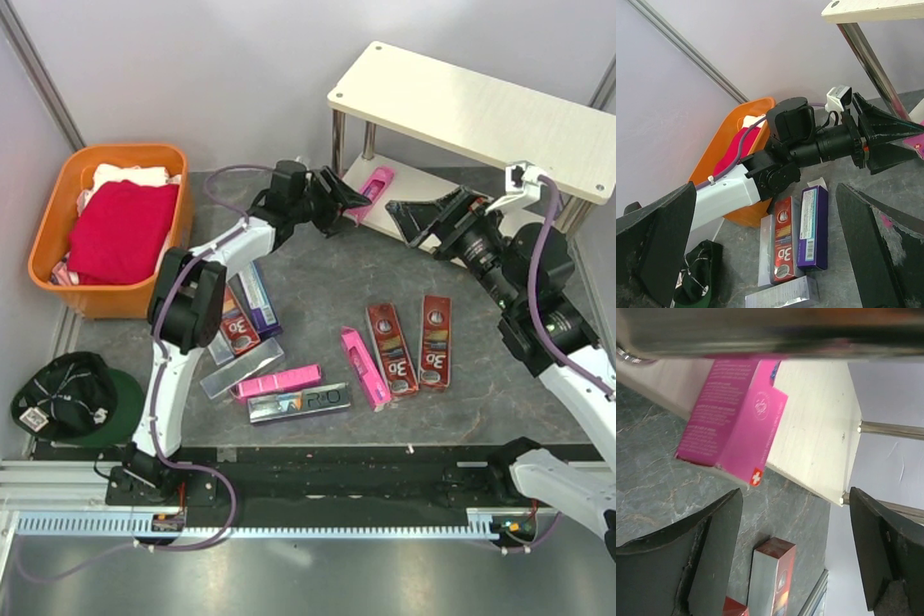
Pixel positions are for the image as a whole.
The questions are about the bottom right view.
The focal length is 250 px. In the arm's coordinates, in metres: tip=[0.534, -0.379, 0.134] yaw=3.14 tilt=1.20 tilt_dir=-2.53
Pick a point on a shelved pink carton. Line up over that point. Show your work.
Shelved pink carton: at (733, 414)
Spot straight below the gripper: (660, 466)
Offset right in the picture ≈ -0.024 m, after correcting for the viewing angle (in raw pixels, the point is right of the landing spot)
Offset up in the picture ≈ 0.048 m
Picture right, in the arm's axes = (cos(yaw), sin(yaw)) = (cos(3.14), sin(3.14)) = (-1.000, 0.002)
Picture up, in the arm's axes = (-sin(yaw), cos(yaw)) = (-0.002, -1.000)
Move = offset right · picture right + offset up · picture up = -0.024 · (-1.000, 0.002) + 0.048 · (-0.002, -1.000) = (0.024, -0.048) m
Target = tip + move = (0.534, -0.379) + (0.024, -0.048) = (0.558, -0.427) m
Distance to move = √(0.024² + (-0.048)²) = 0.054 m
Lined up before the move (within 0.02 m)? 0.054 ≥ 0.02, so no
